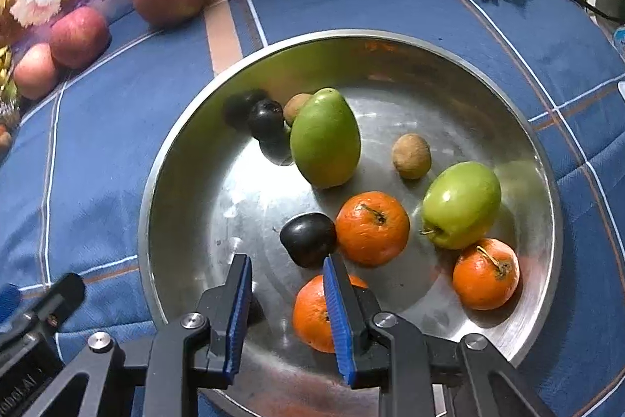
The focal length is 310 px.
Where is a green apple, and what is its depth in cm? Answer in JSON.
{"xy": [462, 200], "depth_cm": 12.6}
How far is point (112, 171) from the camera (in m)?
0.219
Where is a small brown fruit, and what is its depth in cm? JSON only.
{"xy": [409, 150], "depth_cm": 15.5}
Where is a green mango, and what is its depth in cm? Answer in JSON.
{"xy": [326, 137], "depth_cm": 14.4}
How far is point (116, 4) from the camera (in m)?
0.297
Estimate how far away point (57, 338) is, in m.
0.178
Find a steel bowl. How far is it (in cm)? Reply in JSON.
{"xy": [217, 195], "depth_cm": 19.1}
